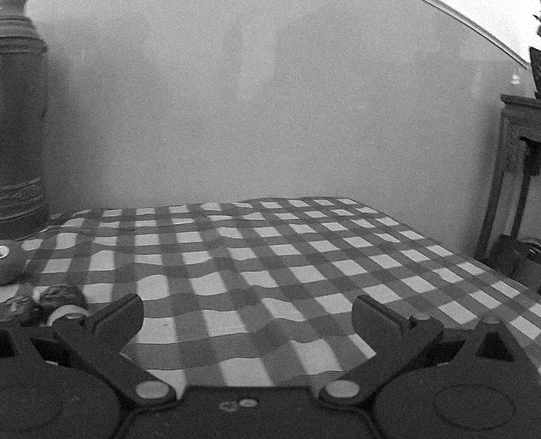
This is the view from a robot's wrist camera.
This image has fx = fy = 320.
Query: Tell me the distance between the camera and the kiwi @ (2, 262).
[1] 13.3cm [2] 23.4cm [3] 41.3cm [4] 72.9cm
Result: [2] 23.4cm
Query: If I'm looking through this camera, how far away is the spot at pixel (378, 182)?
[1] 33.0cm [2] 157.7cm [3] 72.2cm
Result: [3] 72.2cm
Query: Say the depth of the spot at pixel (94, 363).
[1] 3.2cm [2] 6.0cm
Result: [2] 6.0cm
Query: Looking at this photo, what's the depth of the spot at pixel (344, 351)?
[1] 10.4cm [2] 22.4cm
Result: [2] 22.4cm
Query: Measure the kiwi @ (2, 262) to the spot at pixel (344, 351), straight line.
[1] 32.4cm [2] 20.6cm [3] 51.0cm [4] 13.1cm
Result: [1] 32.4cm
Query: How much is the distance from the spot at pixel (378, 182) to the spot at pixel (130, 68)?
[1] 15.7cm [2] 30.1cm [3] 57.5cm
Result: [3] 57.5cm
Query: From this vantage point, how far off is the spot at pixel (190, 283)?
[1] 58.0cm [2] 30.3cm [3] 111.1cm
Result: [2] 30.3cm
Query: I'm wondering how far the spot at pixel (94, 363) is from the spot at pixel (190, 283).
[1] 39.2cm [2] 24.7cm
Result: [2] 24.7cm
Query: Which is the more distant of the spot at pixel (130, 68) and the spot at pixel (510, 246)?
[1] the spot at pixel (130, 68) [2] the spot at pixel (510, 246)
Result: [2] the spot at pixel (510, 246)
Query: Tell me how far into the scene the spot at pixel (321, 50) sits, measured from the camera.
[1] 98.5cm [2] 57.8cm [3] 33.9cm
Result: [2] 57.8cm
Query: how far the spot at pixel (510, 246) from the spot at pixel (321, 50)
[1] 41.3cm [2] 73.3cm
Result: [2] 73.3cm
